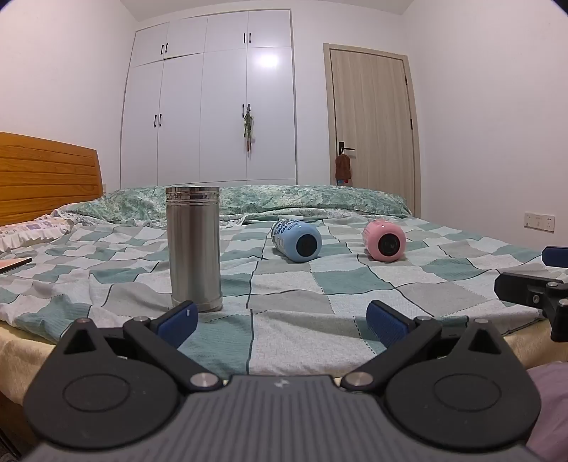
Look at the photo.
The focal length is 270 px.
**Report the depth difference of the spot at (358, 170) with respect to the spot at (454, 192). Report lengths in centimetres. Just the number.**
43

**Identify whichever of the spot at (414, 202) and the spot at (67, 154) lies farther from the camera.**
spot at (414, 202)

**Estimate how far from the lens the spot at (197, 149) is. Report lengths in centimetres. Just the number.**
220

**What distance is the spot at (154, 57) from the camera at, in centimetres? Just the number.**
201

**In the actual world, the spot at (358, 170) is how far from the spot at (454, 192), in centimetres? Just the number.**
89

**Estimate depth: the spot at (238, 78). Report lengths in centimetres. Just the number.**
210

